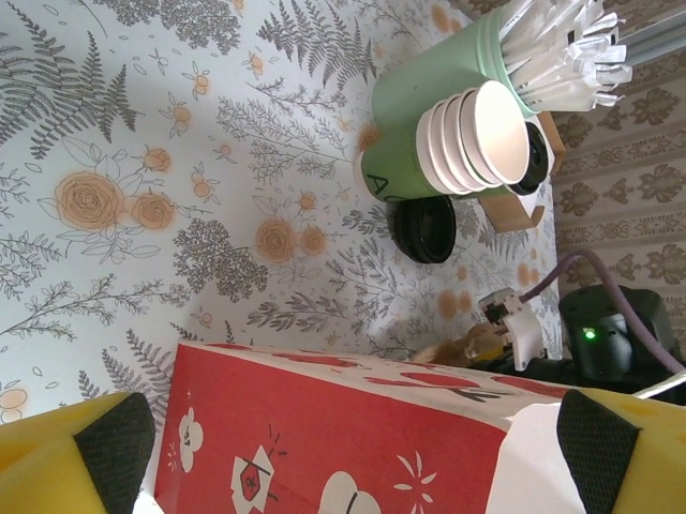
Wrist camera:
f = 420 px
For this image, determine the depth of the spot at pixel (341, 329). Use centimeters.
41.6
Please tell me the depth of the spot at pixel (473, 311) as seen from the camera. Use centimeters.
57.4
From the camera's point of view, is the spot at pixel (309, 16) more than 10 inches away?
Yes.
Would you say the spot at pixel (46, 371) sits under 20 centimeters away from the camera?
No.
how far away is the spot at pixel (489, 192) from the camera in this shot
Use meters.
0.499
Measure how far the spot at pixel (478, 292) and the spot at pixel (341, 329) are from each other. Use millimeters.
257
